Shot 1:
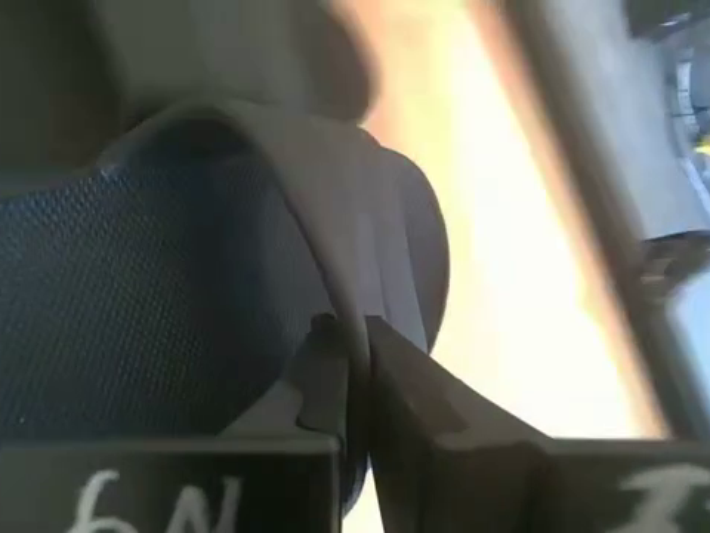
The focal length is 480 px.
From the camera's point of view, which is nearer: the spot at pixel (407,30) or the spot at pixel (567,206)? the spot at pixel (407,30)
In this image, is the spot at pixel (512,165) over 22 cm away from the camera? yes
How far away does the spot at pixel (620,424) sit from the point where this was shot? 30.1 cm
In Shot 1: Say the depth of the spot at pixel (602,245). 32.5 cm
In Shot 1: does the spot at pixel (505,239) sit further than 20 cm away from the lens yes
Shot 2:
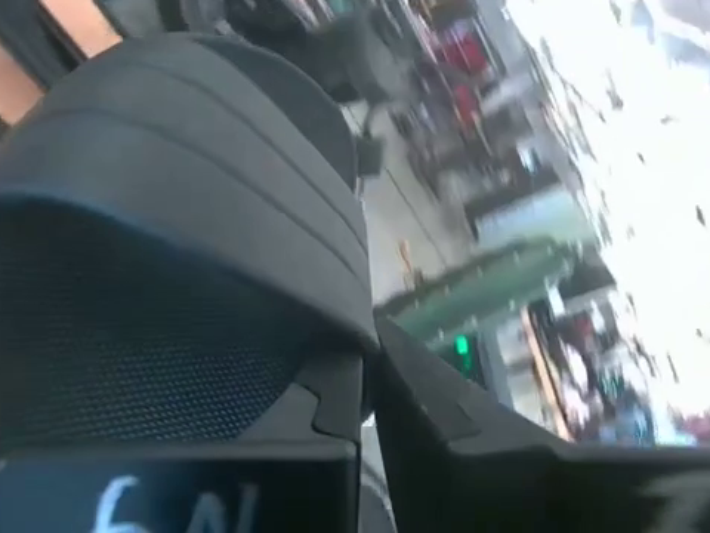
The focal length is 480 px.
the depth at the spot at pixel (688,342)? 356.6 cm
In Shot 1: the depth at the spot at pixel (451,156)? 26.5 cm
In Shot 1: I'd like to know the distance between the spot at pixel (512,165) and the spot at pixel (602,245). 8.7 cm
